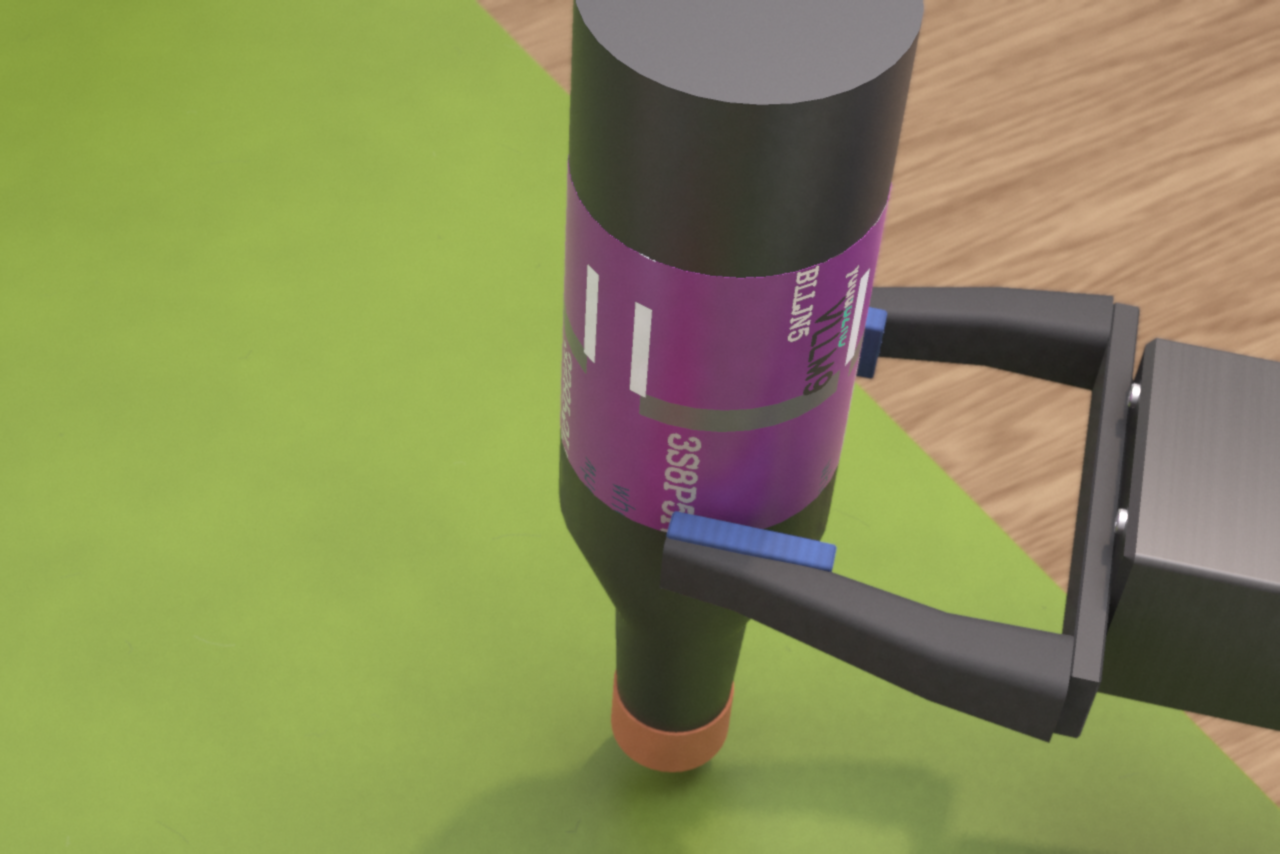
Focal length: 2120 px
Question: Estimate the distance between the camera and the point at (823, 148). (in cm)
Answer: 35.3

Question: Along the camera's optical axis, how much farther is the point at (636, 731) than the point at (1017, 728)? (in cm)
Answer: 10.8

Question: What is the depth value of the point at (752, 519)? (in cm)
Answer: 42.8

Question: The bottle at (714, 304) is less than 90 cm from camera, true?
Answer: Yes.

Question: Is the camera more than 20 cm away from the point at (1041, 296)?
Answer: Yes.

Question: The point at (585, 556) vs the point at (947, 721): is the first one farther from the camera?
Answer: No.

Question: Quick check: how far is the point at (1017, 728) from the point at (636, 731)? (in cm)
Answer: 13.2

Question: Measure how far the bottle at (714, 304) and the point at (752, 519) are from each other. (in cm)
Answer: 6.5

